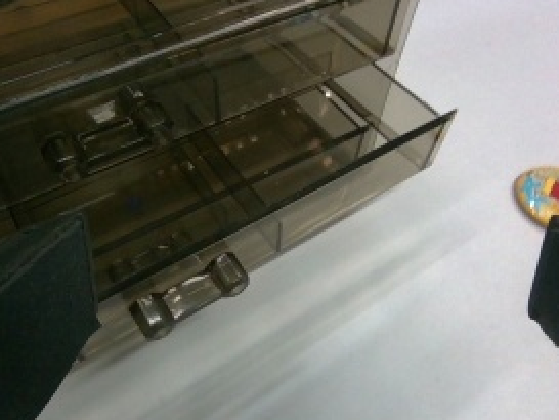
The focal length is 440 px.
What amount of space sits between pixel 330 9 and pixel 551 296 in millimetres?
103

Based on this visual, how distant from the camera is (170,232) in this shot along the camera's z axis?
165 mm

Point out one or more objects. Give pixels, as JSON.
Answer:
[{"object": "clear handle", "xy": [189, 296]}]

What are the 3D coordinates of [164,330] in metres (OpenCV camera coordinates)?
(-0.032, 0.033, 0.122)

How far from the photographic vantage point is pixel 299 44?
0.143 metres

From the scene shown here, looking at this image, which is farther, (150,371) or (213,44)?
(150,371)

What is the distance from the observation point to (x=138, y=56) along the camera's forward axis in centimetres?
11.4

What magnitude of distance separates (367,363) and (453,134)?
0.145 meters

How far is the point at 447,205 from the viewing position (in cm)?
22.2

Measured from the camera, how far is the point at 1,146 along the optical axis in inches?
4.29

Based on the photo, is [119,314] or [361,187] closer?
[119,314]

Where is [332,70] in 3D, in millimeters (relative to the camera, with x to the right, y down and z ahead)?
(19, -51, 162)

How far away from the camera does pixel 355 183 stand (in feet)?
0.501

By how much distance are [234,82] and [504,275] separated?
5.83 inches

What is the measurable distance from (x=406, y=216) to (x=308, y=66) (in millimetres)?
97

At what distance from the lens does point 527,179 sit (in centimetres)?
23.0

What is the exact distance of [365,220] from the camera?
21.3 cm

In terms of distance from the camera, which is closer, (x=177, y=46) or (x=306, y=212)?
(x=177, y=46)
